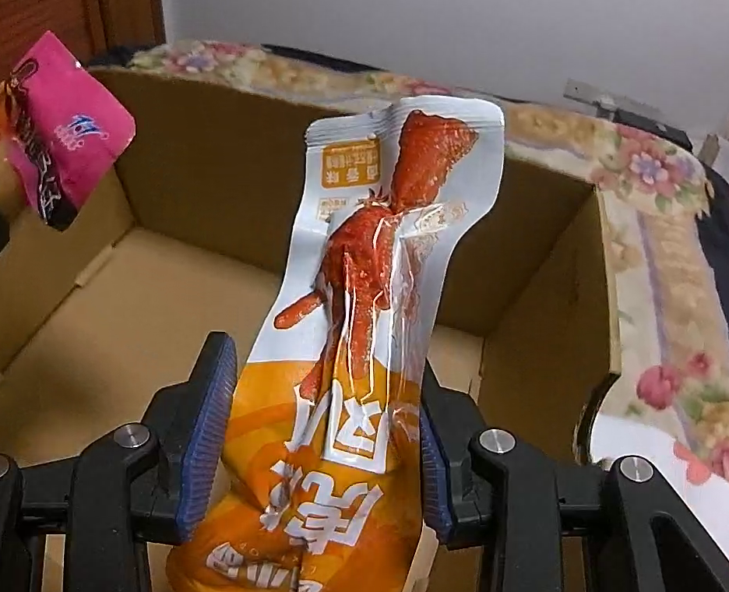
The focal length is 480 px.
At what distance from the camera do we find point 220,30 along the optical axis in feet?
5.962

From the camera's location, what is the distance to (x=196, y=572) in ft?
0.331

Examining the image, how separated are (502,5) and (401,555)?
1834mm

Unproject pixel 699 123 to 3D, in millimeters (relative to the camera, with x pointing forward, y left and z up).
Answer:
(1544, -1426, 636)

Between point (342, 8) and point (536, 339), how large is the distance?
183.1 cm

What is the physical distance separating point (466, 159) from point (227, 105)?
153mm

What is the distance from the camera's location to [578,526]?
75 mm

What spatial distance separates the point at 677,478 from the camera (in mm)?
225

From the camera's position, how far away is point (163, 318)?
0.271 meters

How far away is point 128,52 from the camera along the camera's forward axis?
0.958m

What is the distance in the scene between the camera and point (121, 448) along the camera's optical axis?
0.073 metres

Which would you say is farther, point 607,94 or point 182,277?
point 607,94

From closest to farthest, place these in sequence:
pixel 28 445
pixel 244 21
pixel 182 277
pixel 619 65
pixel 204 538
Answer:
pixel 204 538, pixel 28 445, pixel 182 277, pixel 619 65, pixel 244 21

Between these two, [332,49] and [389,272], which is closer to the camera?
[389,272]

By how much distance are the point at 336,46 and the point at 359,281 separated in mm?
1935

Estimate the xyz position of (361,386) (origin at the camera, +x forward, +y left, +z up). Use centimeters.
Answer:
(10.9, 0.0, -2.1)

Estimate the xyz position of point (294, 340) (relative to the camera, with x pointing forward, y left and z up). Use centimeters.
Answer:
(12.5, 1.8, -1.2)

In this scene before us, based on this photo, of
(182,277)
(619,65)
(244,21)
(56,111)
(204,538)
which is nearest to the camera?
(204,538)

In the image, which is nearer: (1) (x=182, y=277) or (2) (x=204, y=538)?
(2) (x=204, y=538)

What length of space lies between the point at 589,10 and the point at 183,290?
176.6cm

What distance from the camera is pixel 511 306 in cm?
25.9

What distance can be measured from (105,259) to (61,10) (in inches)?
33.94

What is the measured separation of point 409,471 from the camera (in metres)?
0.100
